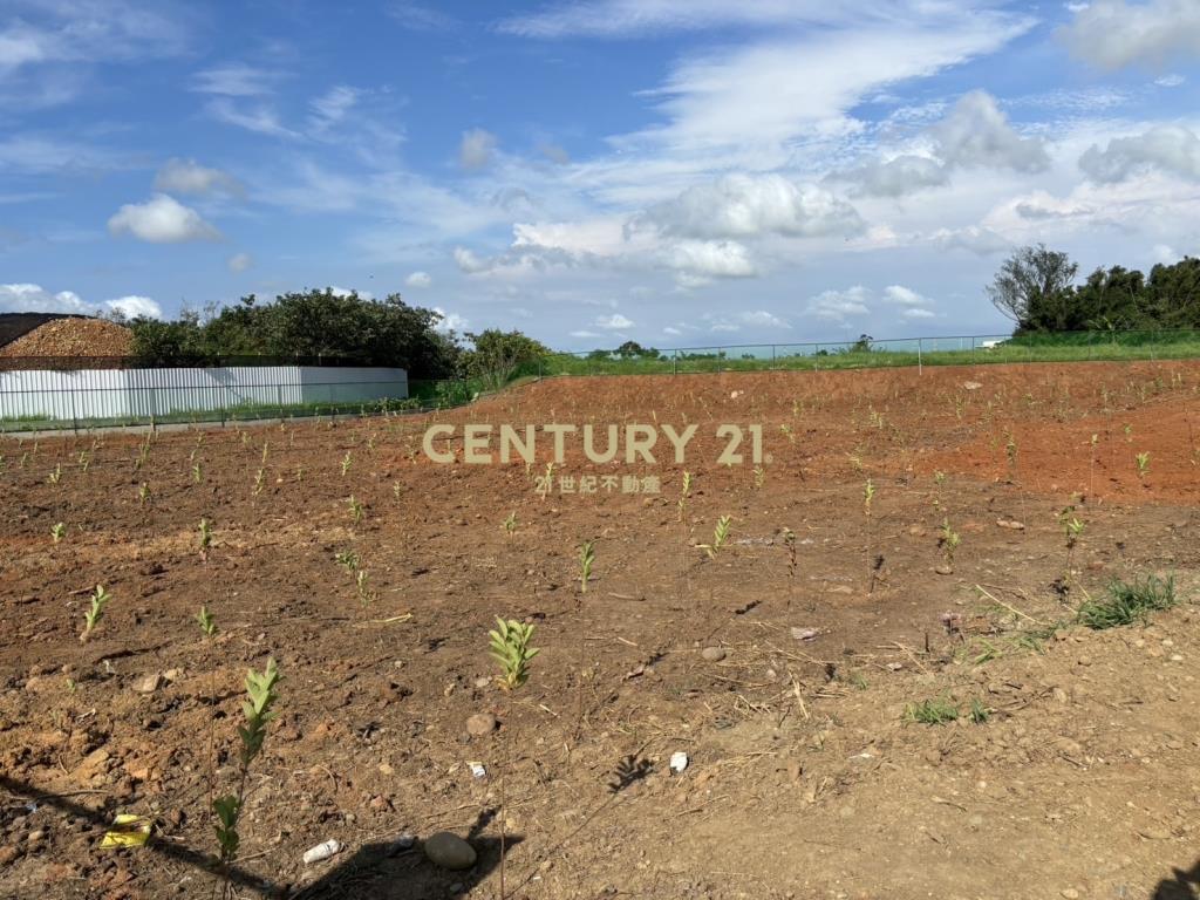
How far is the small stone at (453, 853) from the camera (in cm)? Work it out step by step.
Edges: (424, 851), (476, 851)
Physical span ~ 17.4 cm
Apparent span = 476 - 424 = 52 px
Focal length ~ 840 px
Depth = focal length * physical span / apparent span = 840 * 17.4 / 52 = 281.1 cm
